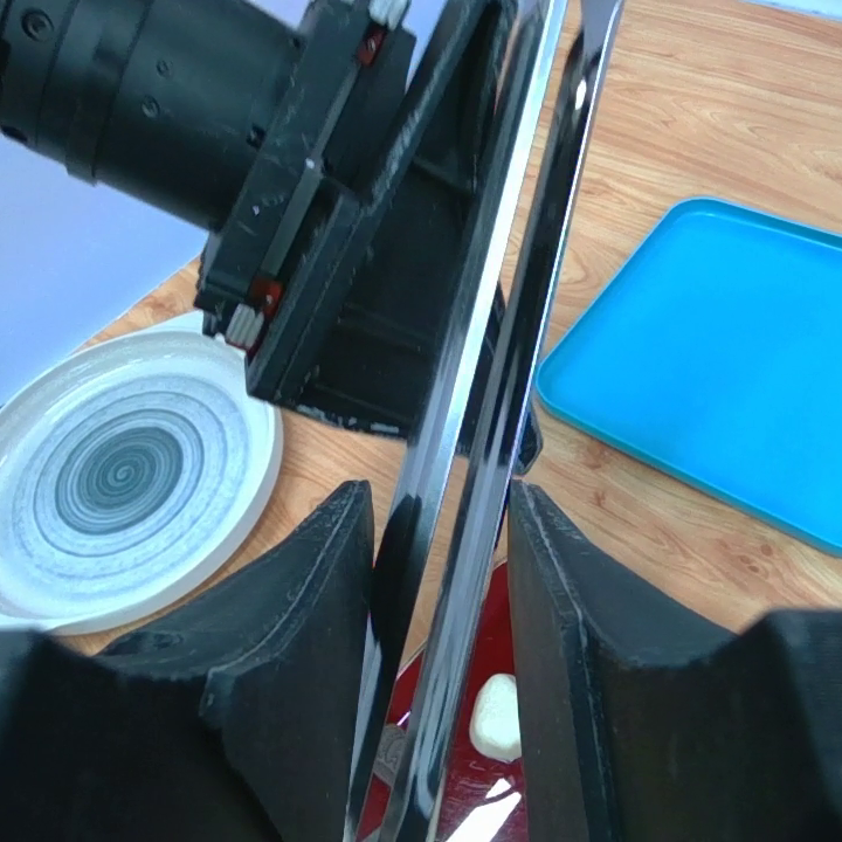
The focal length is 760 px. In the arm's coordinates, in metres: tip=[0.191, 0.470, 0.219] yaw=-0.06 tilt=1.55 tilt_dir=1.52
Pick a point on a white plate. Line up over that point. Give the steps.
White plate: at (122, 463)
Going straight down, the gripper lands at: (530, 760)
Error right in the picture ≈ -0.215 m
Error up in the picture ≈ 0.160 m
Picture right, in the arm's axes = (cos(yaw), sin(yaw)) = (cos(-0.06), sin(-0.06)) = (0.998, -0.060)
Picture up, in the arm's axes = (-sin(yaw), cos(yaw)) = (0.060, 0.998)
Move = error right · picture right + error up · picture up = -0.215 · (0.998, -0.060) + 0.160 · (0.060, 0.998) = (-0.205, 0.173) m
Target = tip + move = (0.191, 0.470) + (-0.205, 0.173) = (-0.014, 0.643) m
Distance to move = √((-0.205)² + 0.173²) = 0.268 m
Lined up before the move (within 0.02 m)? 0.268 ≥ 0.02, so no
